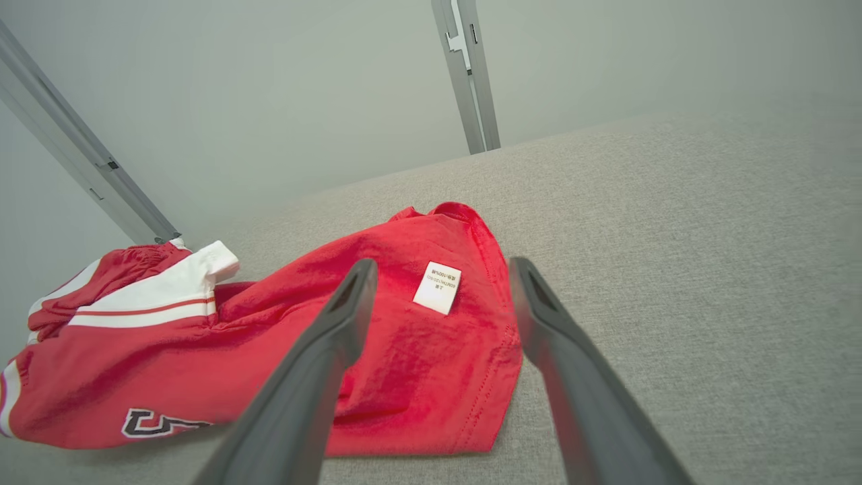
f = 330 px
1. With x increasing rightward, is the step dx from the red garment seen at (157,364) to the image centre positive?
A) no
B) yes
B) yes
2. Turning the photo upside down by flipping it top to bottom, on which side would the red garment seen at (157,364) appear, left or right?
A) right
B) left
B) left
